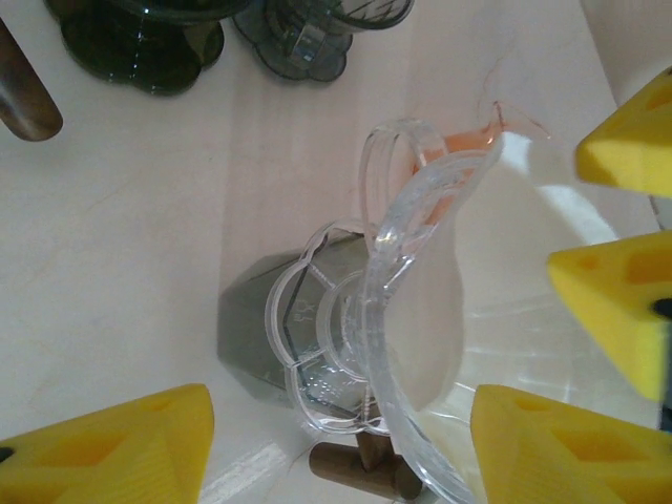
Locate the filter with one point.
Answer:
(515, 264)

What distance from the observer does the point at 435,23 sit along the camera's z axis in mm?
396

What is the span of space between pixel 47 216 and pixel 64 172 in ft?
0.08

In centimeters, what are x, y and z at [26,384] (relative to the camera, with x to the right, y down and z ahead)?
(-14.8, 6.4, 19.6)

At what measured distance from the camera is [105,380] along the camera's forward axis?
21.2cm

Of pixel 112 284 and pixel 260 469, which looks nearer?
pixel 112 284

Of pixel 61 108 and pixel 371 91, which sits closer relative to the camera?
pixel 61 108

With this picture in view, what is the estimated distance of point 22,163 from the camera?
21.0 cm

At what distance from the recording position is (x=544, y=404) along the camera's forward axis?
79 millimetres

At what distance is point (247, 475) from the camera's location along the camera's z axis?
0.24 meters

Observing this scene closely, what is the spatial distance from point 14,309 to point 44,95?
103 mm

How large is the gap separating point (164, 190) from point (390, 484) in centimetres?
19.8

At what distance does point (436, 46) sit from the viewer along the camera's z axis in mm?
390

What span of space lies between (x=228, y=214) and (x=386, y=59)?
20.4 centimetres

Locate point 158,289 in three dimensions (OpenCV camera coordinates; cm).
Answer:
(-10.1, 2.1, 23.2)

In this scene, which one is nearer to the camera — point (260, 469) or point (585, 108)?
point (260, 469)

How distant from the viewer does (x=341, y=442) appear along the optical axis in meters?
0.27

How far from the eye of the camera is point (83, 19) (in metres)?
0.23
